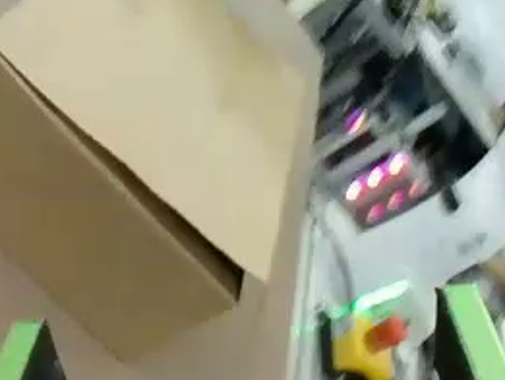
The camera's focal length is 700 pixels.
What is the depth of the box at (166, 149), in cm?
36.6
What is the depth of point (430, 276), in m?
0.91
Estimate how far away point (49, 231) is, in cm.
33.8
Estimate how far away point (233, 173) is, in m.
0.40
